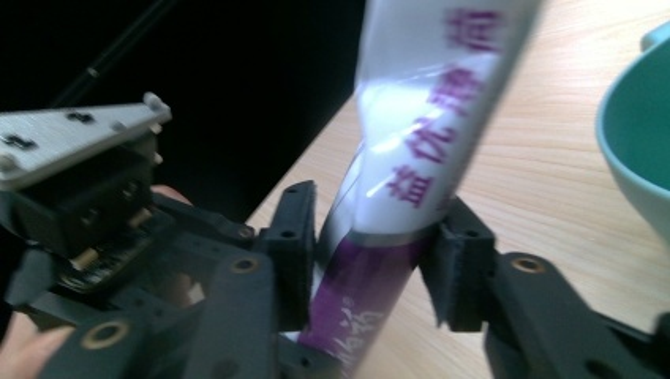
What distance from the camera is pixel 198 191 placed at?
1.162 meters

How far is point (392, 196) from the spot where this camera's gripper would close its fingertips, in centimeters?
2.1

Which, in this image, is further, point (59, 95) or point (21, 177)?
point (59, 95)

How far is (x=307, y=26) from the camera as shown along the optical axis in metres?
1.139

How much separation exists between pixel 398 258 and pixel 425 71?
48 millimetres

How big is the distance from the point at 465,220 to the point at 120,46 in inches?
47.58

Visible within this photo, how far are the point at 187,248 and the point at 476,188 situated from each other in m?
0.215

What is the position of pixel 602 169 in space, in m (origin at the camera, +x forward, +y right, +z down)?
(0.212, 0.167, -0.012)

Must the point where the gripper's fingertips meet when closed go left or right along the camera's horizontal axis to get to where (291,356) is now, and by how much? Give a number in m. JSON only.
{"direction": "left", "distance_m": 0.023}

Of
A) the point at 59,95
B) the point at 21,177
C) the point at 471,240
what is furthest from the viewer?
the point at 59,95

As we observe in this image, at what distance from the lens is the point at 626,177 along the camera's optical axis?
0.094 meters

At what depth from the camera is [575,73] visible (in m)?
0.279

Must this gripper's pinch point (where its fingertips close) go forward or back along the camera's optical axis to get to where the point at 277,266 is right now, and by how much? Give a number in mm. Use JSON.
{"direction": "back", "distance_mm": 33}

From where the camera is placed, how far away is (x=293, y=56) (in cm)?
116.2

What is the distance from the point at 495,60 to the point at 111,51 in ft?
3.942

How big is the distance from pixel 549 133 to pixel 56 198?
11.76 inches

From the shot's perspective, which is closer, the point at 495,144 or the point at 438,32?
the point at 438,32

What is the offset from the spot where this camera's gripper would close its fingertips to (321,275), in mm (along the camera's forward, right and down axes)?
(1, -13, 22)

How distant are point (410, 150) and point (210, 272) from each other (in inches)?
4.50

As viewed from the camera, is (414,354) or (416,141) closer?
(416,141)

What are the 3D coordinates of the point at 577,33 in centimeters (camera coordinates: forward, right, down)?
(30.8, 22.0, -14.0)

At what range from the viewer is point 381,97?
7.6cm

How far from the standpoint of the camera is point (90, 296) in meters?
0.131

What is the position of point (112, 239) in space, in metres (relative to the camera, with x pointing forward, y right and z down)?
(0.149, -0.097, 0.022)

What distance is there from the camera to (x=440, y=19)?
79mm

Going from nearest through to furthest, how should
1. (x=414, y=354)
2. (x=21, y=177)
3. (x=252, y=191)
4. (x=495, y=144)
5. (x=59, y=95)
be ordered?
(x=21, y=177) < (x=414, y=354) < (x=495, y=144) < (x=59, y=95) < (x=252, y=191)

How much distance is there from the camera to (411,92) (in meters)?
0.082
